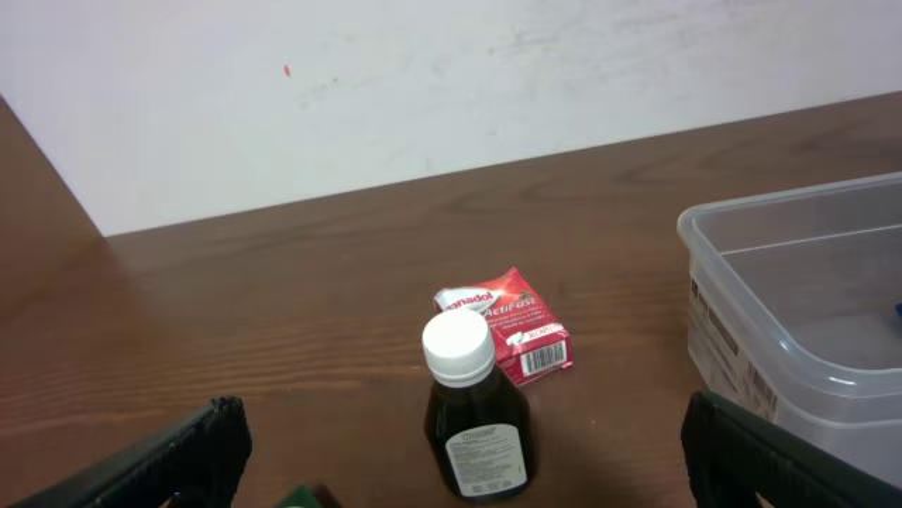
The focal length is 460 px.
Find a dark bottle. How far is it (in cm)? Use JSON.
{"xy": [477, 409], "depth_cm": 20.5}
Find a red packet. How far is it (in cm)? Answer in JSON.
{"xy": [508, 322], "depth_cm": 30.5}
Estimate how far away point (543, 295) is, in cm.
37.6
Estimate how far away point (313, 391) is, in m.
0.336
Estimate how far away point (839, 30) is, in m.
0.516
